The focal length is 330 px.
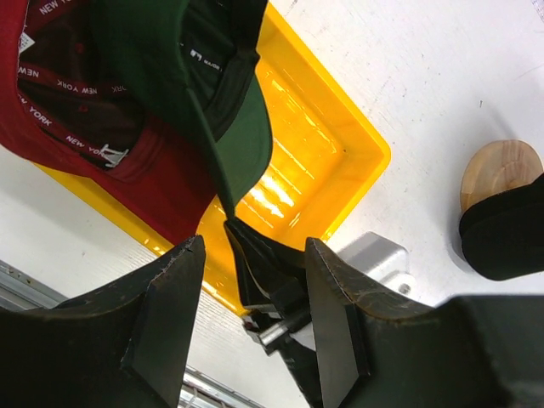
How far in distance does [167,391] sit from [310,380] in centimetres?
16.2

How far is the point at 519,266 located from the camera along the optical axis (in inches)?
17.60

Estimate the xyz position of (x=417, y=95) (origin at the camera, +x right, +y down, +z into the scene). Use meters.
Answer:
(0.207, -0.152, 0.451)

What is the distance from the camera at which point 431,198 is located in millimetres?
481

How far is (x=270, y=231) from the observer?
0.405 m

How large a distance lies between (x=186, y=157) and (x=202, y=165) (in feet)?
0.058

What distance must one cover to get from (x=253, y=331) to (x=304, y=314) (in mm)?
48

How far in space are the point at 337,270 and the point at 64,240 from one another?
1.066 feet

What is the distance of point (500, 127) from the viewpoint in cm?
50.8

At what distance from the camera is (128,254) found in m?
0.357

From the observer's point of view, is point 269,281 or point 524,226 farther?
point 524,226

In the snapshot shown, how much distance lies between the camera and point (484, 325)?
0.032 m

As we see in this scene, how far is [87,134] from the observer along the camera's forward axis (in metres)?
0.315

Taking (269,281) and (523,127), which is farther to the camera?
(523,127)

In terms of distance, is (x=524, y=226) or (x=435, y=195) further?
(x=435, y=195)

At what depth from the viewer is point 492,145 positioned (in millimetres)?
491

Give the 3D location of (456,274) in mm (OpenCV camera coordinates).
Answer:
(298, 106, 518)
